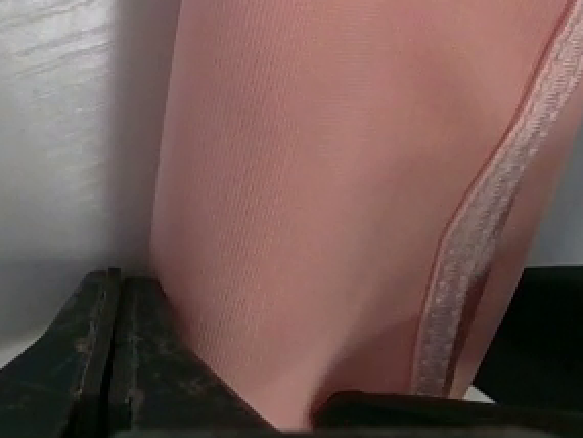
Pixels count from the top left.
### Camera distance of the pale salmon-pink fabric napkin at (352,7)?
(a) 8.8 cm
(b) 12.3 cm
(c) 6.3 cm
(d) 17.3 cm
b

### What depth would a depth sensor at the camera report for the spot at pixel (414,398)?
(a) 27.6 cm
(b) 14.5 cm
b

### Need depth of the spot at pixel (39,158) from the camera.
(a) 12.7 cm
(b) 18.9 cm
(c) 28.1 cm
(d) 41.8 cm
a

### In the actual world, the pale salmon-pink fabric napkin at (352,7) is how far from the spot at pixel (123,271)?
(a) 3.8 cm
(b) 1.4 cm
(c) 2.3 cm
(d) 6.3 cm
d

### Along the viewing direction, how far away is the spot at pixel (434,33)?
(a) 13.6 cm
(b) 6.9 cm
a

### Which sits in front relative to the camera, the spot at pixel (203,406) or the spot at pixel (268,107)?
(a) the spot at pixel (268,107)
(b) the spot at pixel (203,406)
b

### Work out how far the spot at pixel (46,129) is from the camera's viewpoint.
(a) 12.6 cm
(b) 17.7 cm
a

### In this picture, how far from the camera is the spot at pixel (123,271)?
(a) 1.5 cm
(b) 14.8 cm
(c) 6.9 cm
(d) 3.2 cm
b

